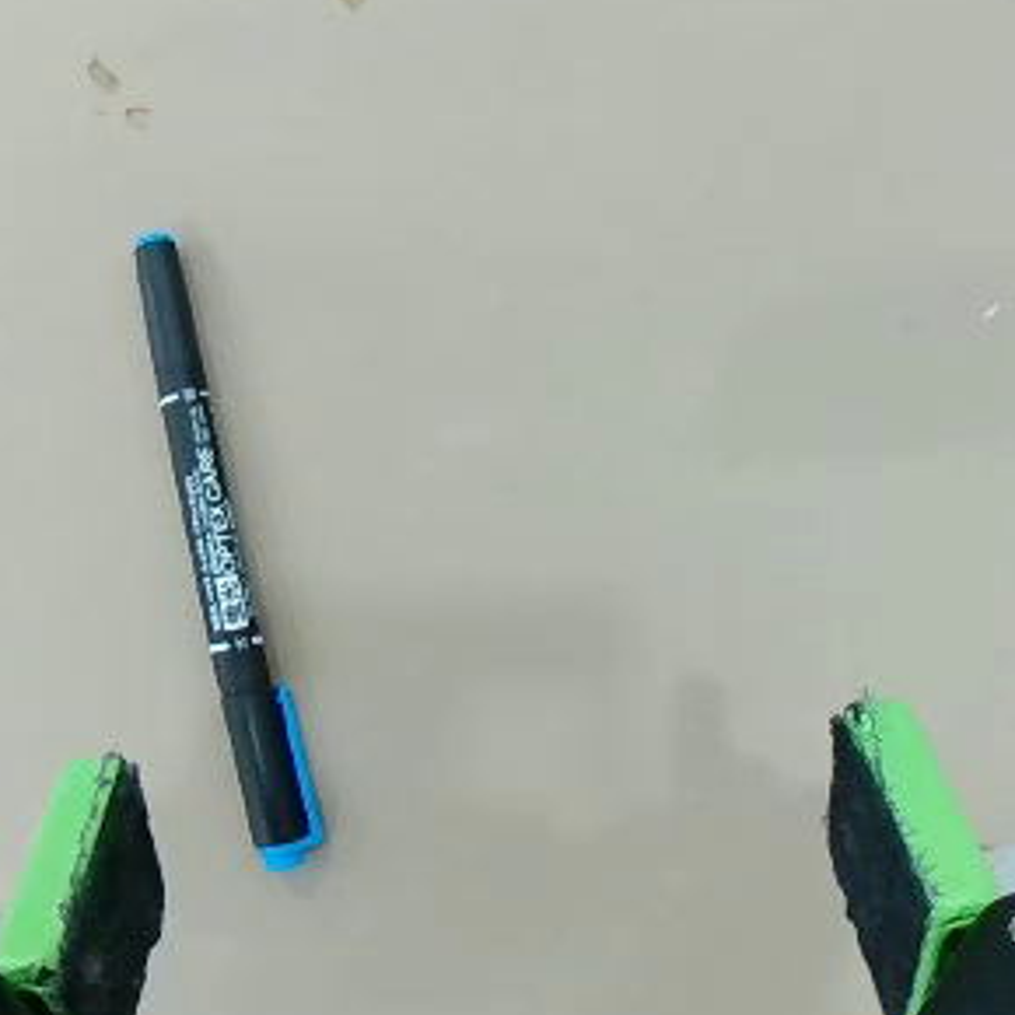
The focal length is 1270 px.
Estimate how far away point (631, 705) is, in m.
0.241
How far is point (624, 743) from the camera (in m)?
0.241
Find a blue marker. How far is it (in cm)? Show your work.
Position in the image: (218, 540)
Edges: (150, 235), (295, 865)
Span in the image = √((295 - 150)² + (865 - 235)²) = 646 px
Physical span ≈ 13.2 cm
Distance = focal length · physical span / span in the image = 1270 · 13.2 / 646 = 26.0 cm
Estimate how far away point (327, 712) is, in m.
0.251
